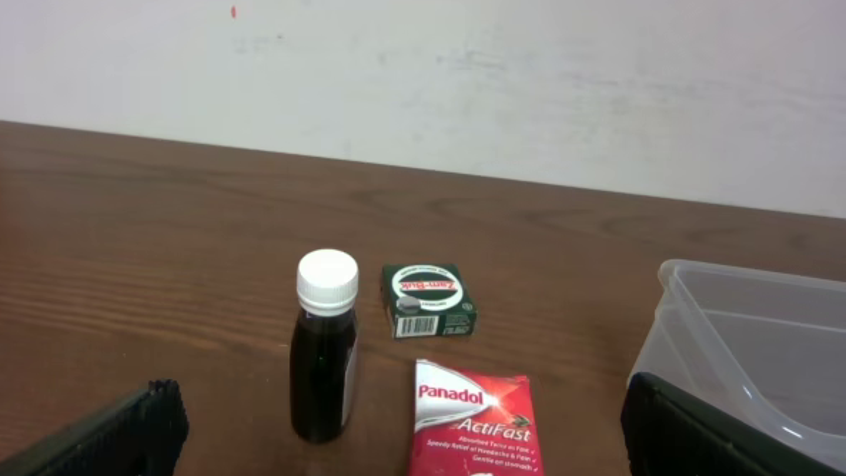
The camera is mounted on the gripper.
Pushing it toward the image centre, which direction does the container at (746,341) go: right or left? Left
When shrinking the frame from the left edge only, which survives the crop longest, the bottle at (324,341) or the packet at (477,455)? The packet
Copying the photo's arrangement of the bottle at (324,341) and the packet at (477,455) onto a shelf, which side would the packet at (477,455) occupy, left or right? Right
With image rows numbered from the top starting at zero, is the row number of the packet at (477,455) larger than that of the bottle at (324,341)? Yes
